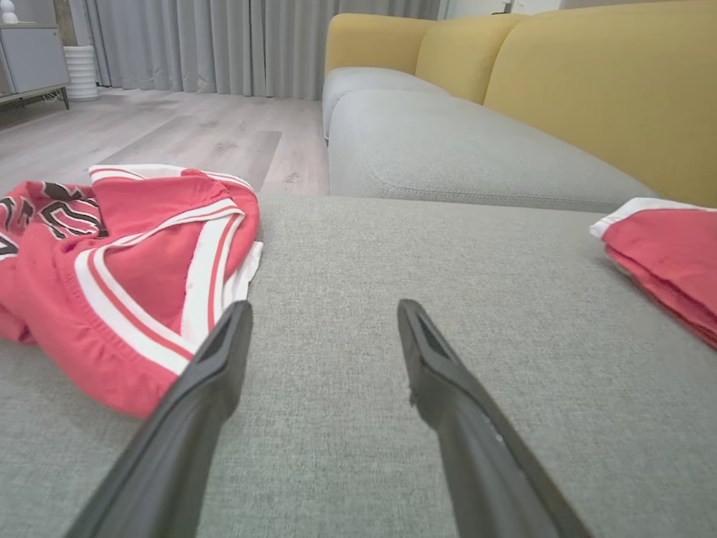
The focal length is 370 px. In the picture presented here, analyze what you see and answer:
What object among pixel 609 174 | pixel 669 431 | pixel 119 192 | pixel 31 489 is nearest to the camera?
pixel 31 489

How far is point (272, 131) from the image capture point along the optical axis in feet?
7.421

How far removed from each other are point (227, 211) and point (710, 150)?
0.834m

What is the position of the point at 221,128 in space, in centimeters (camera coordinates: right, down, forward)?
(-86.0, -88.7, 224.5)

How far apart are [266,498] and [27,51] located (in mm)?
2885

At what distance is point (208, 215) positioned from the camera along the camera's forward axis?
262 mm

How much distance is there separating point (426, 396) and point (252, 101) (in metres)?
3.524

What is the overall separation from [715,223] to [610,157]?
2.380ft

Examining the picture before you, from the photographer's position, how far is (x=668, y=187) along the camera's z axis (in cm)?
74.0

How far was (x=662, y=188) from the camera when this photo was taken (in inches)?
29.45

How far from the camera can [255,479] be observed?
14.0cm

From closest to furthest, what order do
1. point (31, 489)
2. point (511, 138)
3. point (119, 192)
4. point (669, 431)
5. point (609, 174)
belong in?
1. point (31, 489)
2. point (669, 431)
3. point (119, 192)
4. point (609, 174)
5. point (511, 138)

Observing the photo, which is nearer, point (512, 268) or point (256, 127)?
point (512, 268)

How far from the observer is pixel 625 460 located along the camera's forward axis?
0.168m

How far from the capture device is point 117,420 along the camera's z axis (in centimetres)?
15.2

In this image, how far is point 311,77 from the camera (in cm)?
341.4

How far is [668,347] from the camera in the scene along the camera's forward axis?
234 mm

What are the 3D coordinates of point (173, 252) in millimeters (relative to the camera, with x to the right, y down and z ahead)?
(-116, -10, 218)

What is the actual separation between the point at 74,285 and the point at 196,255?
0.249 ft

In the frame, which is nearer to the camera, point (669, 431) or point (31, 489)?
point (31, 489)

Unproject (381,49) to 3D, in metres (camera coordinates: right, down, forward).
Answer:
(0.151, -1.497, 2.548)

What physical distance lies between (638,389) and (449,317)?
0.105 meters

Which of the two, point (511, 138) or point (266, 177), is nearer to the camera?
point (511, 138)
